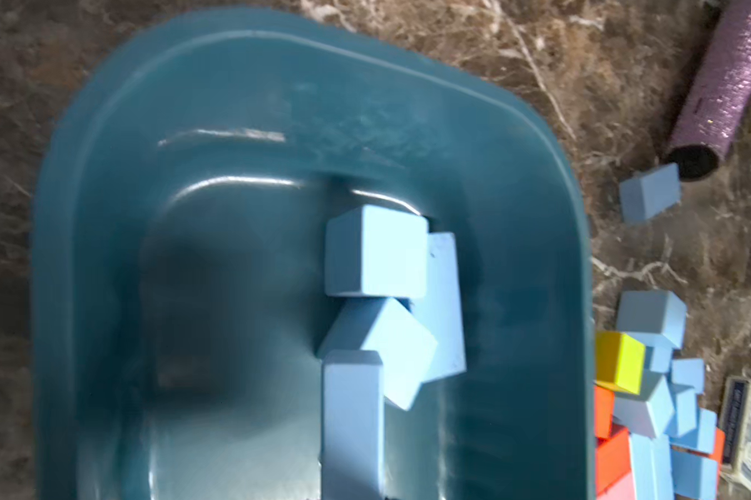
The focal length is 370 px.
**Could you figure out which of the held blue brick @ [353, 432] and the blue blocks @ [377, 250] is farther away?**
It's the blue blocks.

